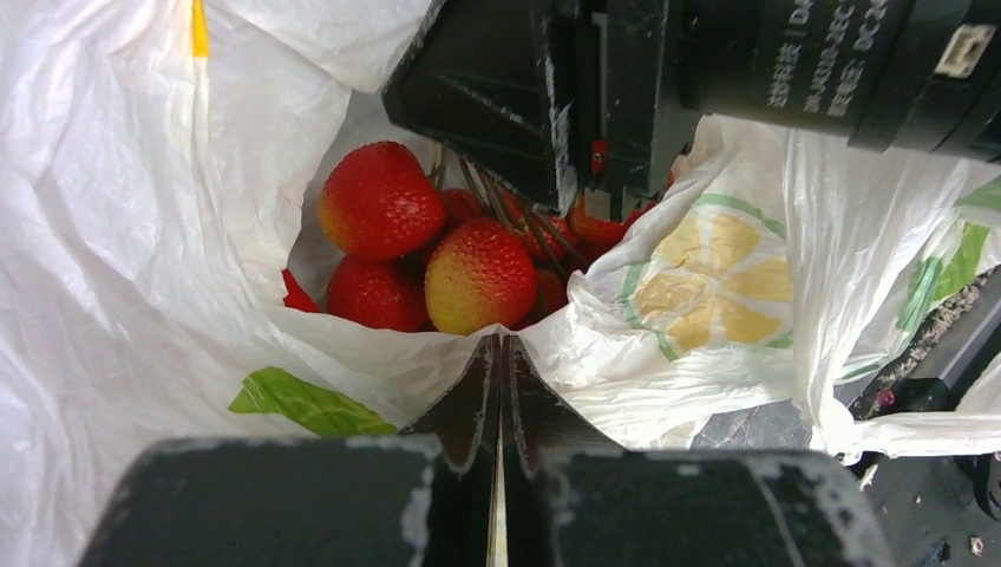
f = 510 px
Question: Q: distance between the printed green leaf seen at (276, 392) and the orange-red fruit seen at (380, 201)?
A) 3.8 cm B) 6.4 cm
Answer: B) 6.4 cm

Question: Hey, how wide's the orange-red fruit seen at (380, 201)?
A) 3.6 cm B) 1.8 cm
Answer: A) 3.6 cm

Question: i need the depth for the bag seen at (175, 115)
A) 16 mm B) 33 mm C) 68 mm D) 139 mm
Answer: D) 139 mm

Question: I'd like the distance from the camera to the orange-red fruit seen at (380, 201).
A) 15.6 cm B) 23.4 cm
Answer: A) 15.6 cm

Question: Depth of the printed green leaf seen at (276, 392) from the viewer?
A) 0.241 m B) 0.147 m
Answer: B) 0.147 m

